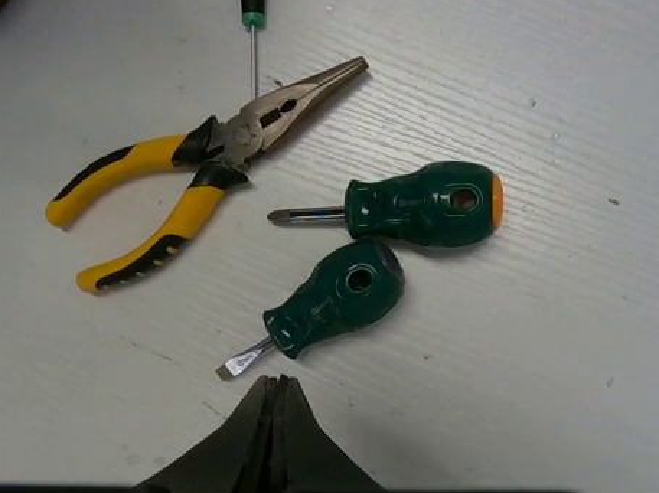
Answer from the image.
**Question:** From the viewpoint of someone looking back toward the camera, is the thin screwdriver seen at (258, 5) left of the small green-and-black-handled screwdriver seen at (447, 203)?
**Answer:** no

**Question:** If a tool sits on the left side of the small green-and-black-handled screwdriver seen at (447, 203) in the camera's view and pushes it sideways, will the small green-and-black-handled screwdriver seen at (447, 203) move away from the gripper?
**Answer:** yes

